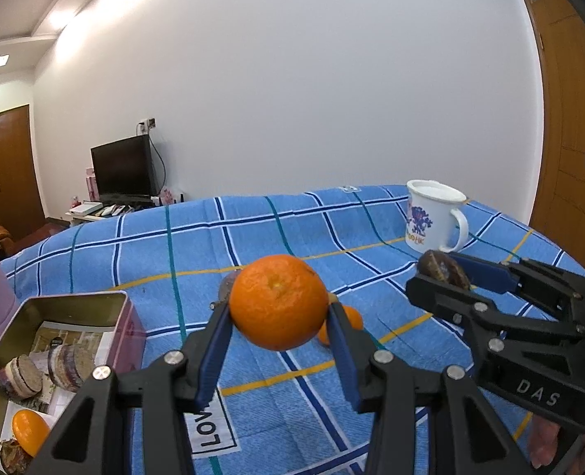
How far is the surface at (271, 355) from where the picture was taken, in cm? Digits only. 18.7
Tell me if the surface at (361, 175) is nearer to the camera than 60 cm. No.
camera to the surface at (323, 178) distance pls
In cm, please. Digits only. 129.8
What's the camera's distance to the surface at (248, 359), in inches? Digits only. 7.2
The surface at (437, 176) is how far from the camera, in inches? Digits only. 43.4
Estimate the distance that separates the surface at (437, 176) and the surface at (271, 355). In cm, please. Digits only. 125.5
